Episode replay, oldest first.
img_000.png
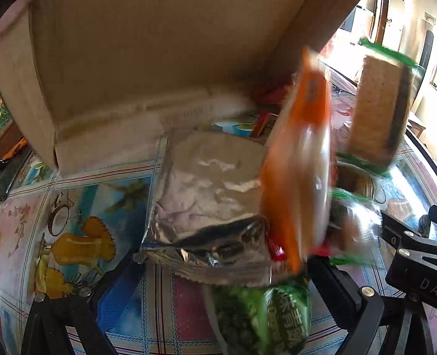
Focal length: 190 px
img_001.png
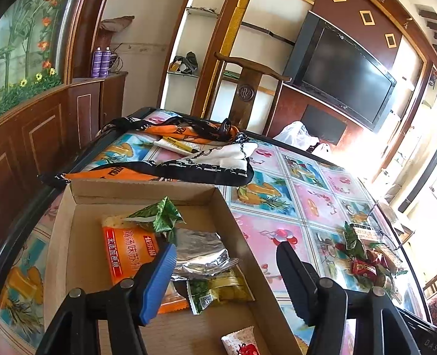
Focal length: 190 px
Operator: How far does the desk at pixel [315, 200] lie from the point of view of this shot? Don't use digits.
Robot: Thirty-nine centimetres.
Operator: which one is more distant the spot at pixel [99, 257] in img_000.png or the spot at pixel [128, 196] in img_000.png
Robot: The spot at pixel [128, 196] in img_000.png.
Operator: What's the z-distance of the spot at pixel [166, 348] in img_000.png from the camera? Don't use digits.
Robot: Seven centimetres.
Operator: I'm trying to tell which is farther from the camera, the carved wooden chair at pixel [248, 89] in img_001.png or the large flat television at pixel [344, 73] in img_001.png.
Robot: The large flat television.
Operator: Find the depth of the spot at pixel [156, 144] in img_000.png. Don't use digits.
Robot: Eighteen centimetres.
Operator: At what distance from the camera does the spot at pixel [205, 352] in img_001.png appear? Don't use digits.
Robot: Twelve centimetres.
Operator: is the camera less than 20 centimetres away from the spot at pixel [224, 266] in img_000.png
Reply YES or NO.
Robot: YES.
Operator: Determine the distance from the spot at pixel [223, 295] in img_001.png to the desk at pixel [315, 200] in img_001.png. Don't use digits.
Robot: Thirty-two centimetres.
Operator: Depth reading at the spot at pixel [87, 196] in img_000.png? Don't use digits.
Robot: Fifteen centimetres.
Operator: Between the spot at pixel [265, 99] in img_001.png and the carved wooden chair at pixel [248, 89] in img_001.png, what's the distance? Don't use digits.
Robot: Fifty-six centimetres.
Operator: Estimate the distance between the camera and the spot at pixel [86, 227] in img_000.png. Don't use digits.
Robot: Thirteen centimetres.
